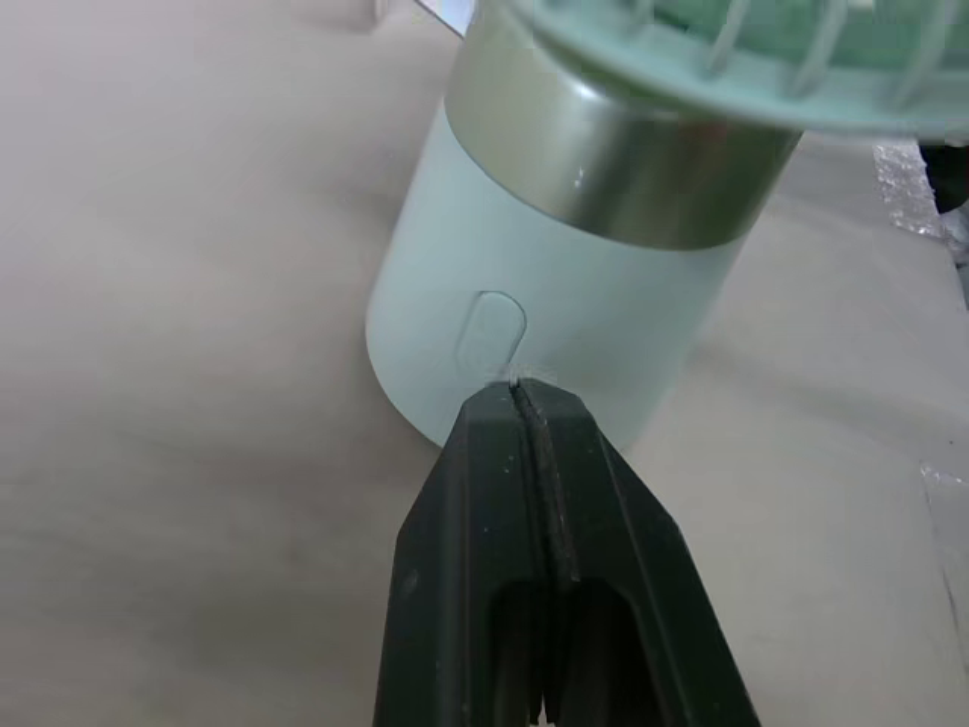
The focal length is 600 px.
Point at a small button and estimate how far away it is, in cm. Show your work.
Location: (492, 333)
Endpoints: (465, 324), (516, 346)
Span in the image = √((516 - 465)² + (346 - 324)²) = 56 px
Physical span ≈ 1.1 cm
Distance = focal length · physical span / span in the image = 600 · 1.1 / 56 = 11.8 cm
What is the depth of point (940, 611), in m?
0.133
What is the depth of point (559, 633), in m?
0.059
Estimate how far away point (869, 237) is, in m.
0.246
